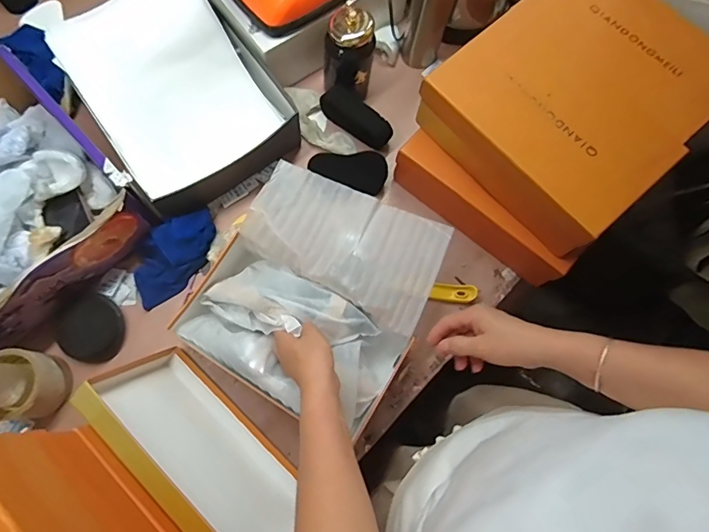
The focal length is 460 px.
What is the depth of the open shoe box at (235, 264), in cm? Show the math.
Opposite edges: (194, 283), (383, 398)
Physical size ≈ 30.8 cm
Apparent size = √((383 - 194)² + (398 - 283)²) = 221 px
Depth = focal length · physical size / apparent size = 460 · 30.8 / 221 = 64.1 cm
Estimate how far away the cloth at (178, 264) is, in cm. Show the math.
Opposite edges: (134, 278), (215, 231)
Physical size ≈ 14.1 cm
Apparent size = √((215 - 134)² + (278 - 231)²) = 94 px
Depth = focal length · physical size / apparent size = 460 · 14.1 / 94 = 69.0 cm
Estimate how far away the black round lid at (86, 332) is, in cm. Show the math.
Opposite edges: (90, 291), (90, 364)
Physical size ≈ 10.6 cm
Apparent size = 364 - 291 = 73 px
Depth = focal length · physical size / apparent size = 460 · 10.6 / 73 = 66.8 cm
